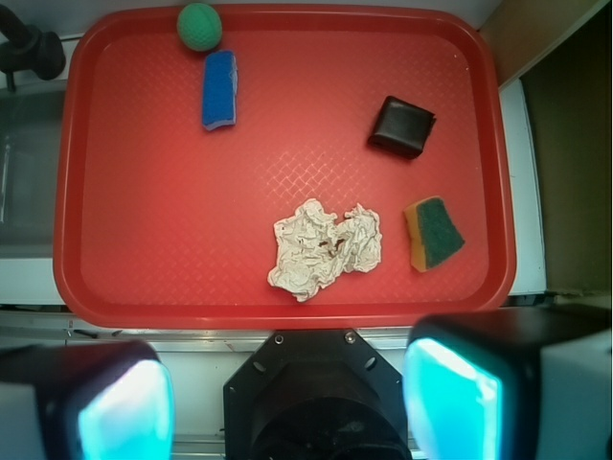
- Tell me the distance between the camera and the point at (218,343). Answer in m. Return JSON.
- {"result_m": 0.271}
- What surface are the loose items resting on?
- A red plastic tray
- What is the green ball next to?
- The green ball is next to a blue sponge-like block.
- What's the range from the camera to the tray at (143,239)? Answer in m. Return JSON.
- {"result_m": 0.275}
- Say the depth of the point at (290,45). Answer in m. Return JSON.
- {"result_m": 0.290}
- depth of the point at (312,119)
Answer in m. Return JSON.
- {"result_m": 0.284}
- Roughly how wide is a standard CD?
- About 12 centimetres
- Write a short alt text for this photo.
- A robot gripper's view from above of a few small objects, including crumpled paper and a ball.
